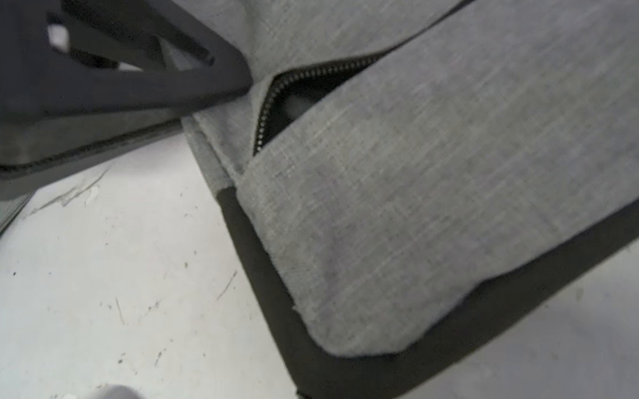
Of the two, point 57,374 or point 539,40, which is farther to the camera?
point 57,374

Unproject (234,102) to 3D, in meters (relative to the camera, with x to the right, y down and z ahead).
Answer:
(-0.030, -0.031, 0.135)

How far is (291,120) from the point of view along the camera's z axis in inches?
4.94

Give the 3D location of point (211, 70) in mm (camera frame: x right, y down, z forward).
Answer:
(-36, -39, 128)

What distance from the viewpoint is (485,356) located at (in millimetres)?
112

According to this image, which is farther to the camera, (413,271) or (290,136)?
(290,136)

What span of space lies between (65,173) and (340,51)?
91 mm

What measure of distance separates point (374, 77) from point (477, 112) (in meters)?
0.031

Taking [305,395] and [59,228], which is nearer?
[305,395]

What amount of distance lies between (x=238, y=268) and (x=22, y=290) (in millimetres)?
131

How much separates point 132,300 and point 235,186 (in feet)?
0.280

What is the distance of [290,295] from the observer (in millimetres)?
109

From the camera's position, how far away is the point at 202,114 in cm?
13.1

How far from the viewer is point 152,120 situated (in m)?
0.118

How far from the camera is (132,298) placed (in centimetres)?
16.6

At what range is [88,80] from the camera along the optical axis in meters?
0.099

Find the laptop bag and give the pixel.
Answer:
(485, 129)

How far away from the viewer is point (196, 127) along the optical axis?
5.14 inches
